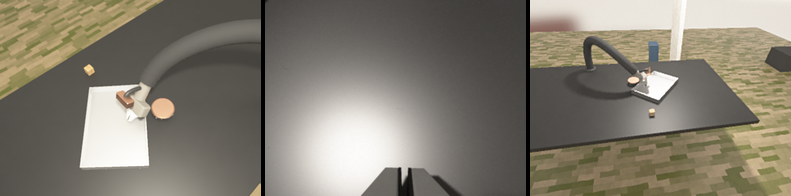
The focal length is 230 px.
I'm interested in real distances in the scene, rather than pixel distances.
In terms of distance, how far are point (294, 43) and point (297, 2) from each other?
0.035m

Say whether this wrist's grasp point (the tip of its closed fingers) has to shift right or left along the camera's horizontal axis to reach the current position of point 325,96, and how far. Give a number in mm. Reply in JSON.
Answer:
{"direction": "left", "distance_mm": 45}

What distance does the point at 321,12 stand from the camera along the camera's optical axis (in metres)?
0.158

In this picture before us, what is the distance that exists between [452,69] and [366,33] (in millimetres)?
59

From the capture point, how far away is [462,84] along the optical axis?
12.3 centimetres

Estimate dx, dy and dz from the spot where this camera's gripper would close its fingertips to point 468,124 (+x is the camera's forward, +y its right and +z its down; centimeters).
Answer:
(1.6, 3.3, -2.2)

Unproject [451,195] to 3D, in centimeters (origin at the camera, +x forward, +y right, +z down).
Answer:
(10.5, 2.6, 4.4)

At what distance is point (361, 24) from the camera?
0.149 m

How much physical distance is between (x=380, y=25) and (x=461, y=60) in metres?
0.055

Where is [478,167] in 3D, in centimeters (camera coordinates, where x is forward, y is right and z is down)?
(10.8, 3.8, 3.2)

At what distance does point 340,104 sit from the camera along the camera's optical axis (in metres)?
0.131

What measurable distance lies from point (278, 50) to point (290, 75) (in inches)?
0.91

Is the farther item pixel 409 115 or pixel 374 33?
pixel 374 33

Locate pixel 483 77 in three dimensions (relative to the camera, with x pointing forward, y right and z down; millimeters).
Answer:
(123, 47, -11)

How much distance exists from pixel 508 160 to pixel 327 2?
0.148 m

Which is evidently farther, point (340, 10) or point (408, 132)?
point (340, 10)

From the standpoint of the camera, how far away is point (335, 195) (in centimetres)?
11.3

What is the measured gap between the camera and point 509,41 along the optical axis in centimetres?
12.8

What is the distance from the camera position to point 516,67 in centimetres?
12.2

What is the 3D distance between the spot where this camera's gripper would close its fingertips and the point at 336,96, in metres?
0.063

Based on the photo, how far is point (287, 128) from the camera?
0.131 metres

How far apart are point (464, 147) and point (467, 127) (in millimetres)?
10

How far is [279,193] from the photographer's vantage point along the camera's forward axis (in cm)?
11.8
